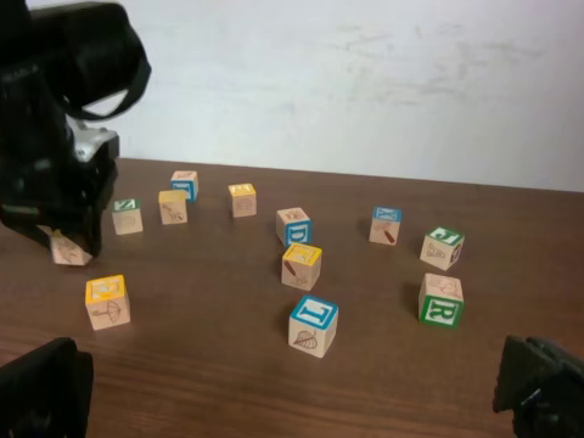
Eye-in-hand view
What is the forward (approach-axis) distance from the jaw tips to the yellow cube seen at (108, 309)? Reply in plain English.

Projected onto the approach axis, the distance from the fingertips to the yellow cube seen at (108, 309) comes to 0.191 m.

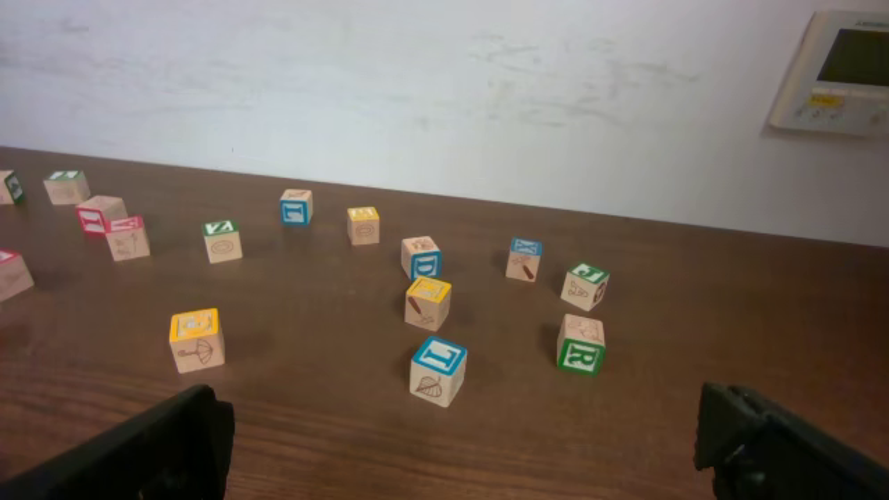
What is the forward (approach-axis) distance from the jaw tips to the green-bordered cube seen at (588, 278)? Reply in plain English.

Projected onto the approach axis, the distance from the fingertips to the green-bordered cube seen at (588, 278) comes to 0.300 m.

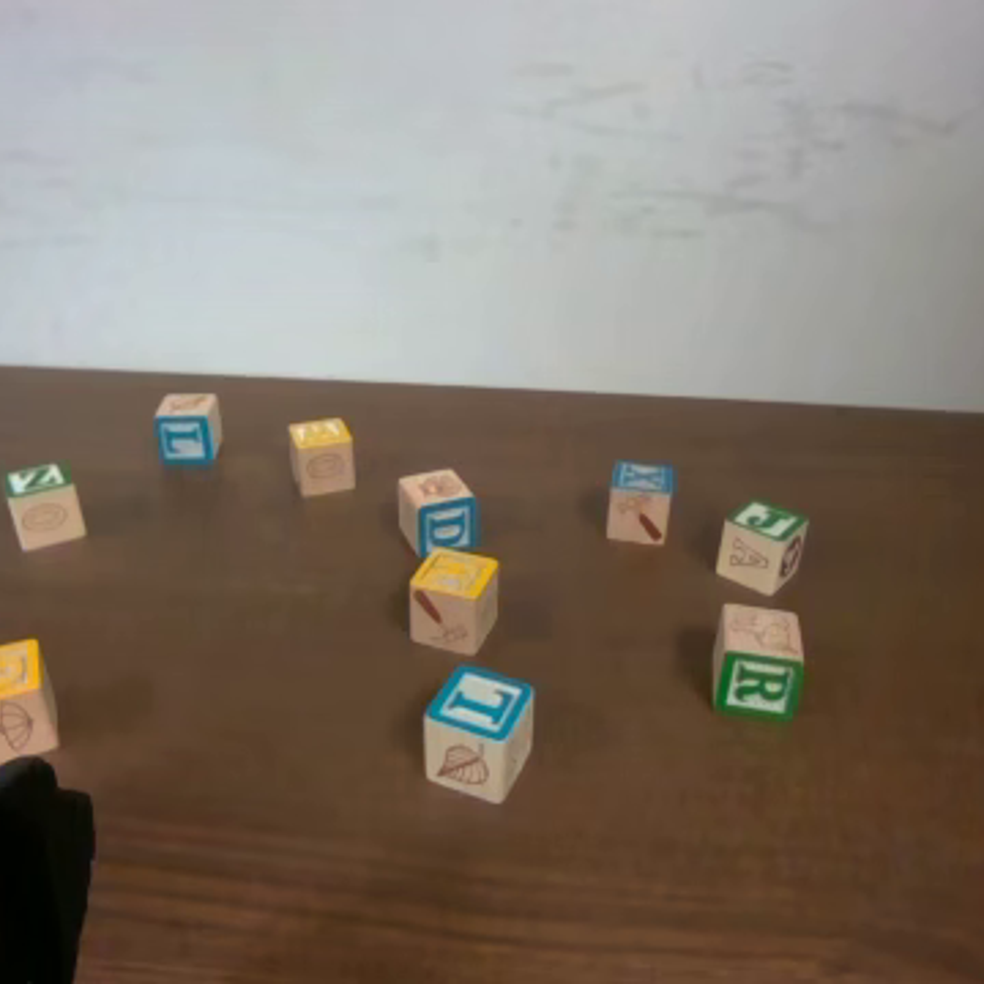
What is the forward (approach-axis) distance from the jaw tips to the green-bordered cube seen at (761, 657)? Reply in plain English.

Projected onto the approach axis, the distance from the fingertips to the green-bordered cube seen at (761, 657) comes to 0.215 m.

